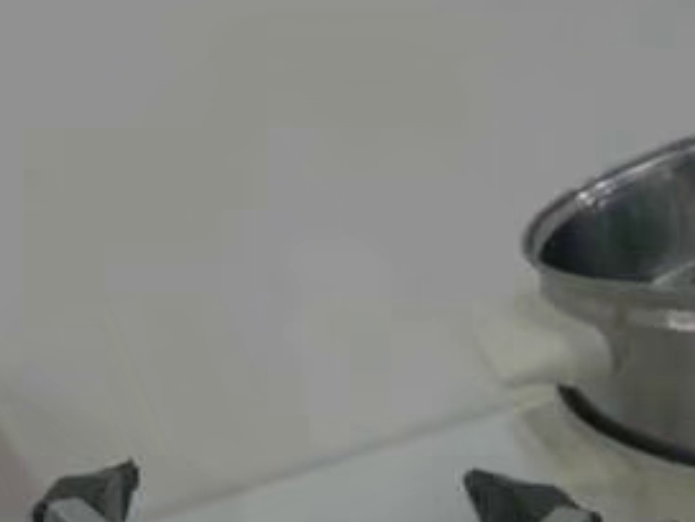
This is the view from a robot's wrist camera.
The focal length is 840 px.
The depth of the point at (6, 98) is 67.9 cm.
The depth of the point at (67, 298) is 71.4 cm.
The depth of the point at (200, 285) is 71.9 cm.
